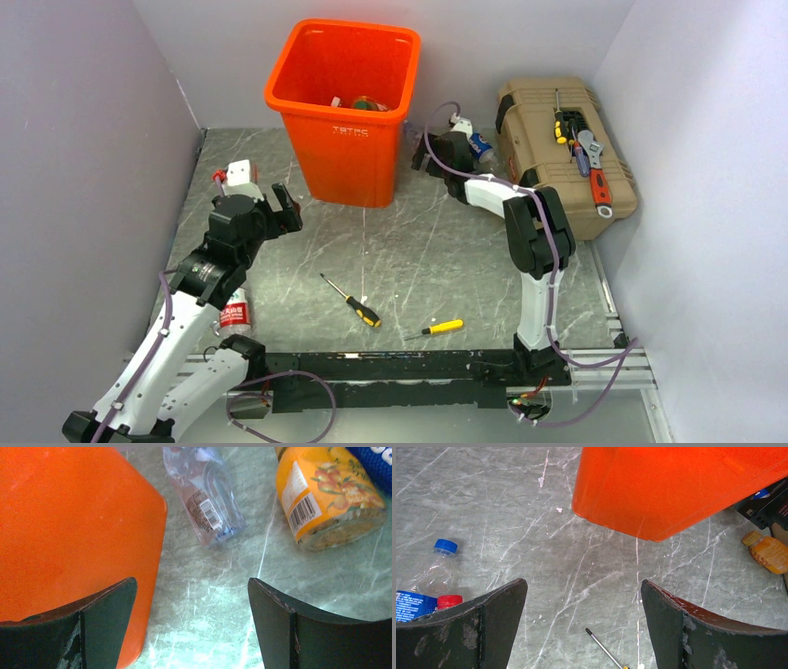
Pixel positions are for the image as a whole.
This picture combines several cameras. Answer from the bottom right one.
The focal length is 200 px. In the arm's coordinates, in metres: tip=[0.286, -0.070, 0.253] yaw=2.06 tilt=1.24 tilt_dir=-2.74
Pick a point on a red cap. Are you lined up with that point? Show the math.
Red cap: at (450, 601)
Where the gripper would land if lowered straight down: (553, 610)
Gap right in the image ≈ -0.156 m
Gap up in the image ≈ 0.004 m
Image right, in the arm's axes = (cos(yaw), sin(yaw)) = (cos(2.06), sin(2.06)) = (-0.470, 0.883)
Image up, in the arm's axes = (-sin(yaw), cos(yaw)) = (-0.883, -0.470)
Move = gap right · image right + gap up · image up = -0.156 · (-0.470, 0.883) + 0.004 · (-0.883, -0.470) = (0.070, -0.140) m
New position = tip + move = (0.286, -0.070) + (0.070, -0.140) = (0.356, -0.210) m
Length of the move = √(0.070² + (-0.140)²) = 0.157 m
Lined up (within 0.02 m)? 0.157 ≥ 0.02, so no
